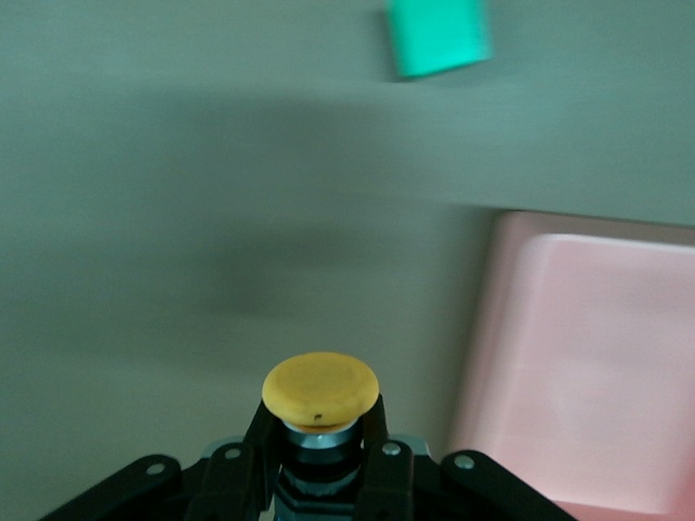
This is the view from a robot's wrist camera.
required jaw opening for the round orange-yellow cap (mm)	40
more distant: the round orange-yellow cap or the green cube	green cube
